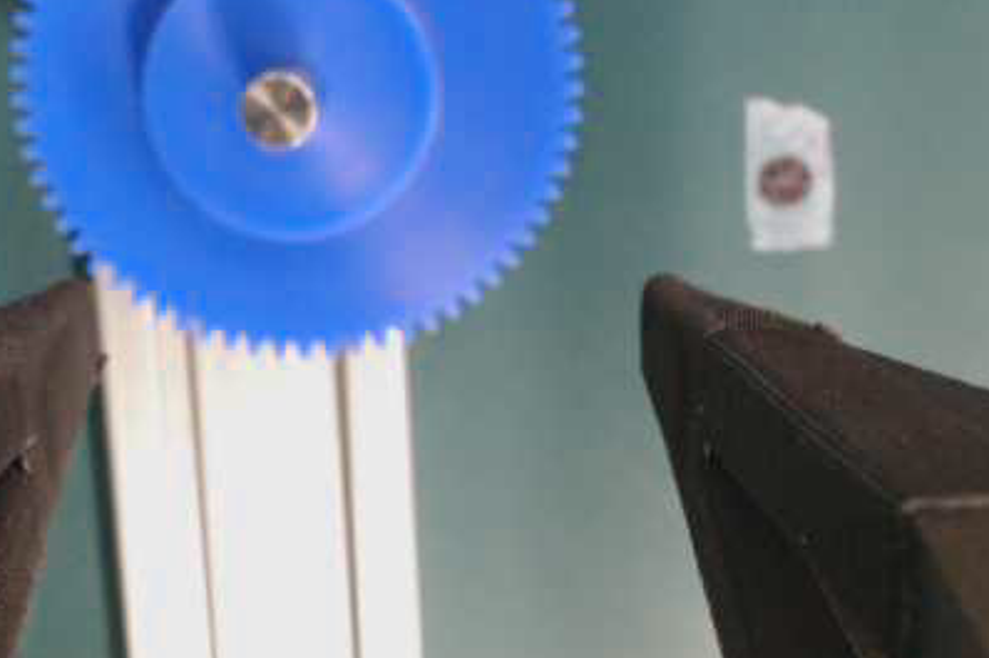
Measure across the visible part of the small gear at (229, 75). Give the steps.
True span ≈ 9.8 cm
Edge pixels: (16, 75), (580, 75)
Span in pixels = 580 - 16 = 564 px
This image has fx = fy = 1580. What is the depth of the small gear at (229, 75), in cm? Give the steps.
Distance = focal length × true span / span in pixels = 1580 × 9.8 / 564 = 27.5 cm
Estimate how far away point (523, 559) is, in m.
0.356
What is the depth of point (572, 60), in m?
0.274
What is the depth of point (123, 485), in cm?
32.9
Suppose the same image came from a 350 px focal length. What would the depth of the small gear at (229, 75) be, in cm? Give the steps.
Distance = focal length × true span / span in pixels = 350 × 9.8 / 564 = 6.1 cm
